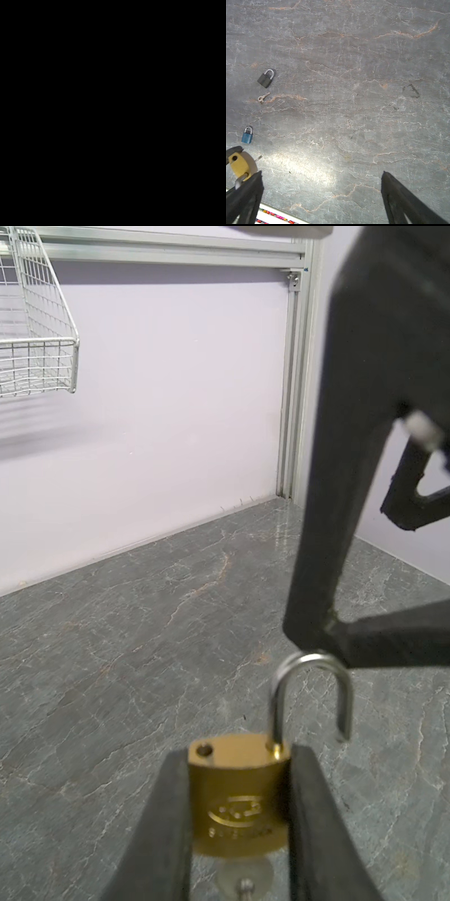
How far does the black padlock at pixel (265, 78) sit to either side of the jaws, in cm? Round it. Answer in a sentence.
Lining my fingers up with the black padlock at pixel (265, 78) takes a sideways move of 16 centimeters to the left.

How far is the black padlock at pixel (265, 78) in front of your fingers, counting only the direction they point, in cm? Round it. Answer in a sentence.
Counting only the direction the gripper points, the black padlock at pixel (265, 78) is ahead of the jaw tips by 30 centimeters.

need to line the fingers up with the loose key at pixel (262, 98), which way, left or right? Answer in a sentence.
The loose key at pixel (262, 98) is positioned to the gripper's left.

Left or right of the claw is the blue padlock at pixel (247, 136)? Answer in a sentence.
Horizontally, the blue padlock at pixel (247, 136) is offset from the gripper to the left.

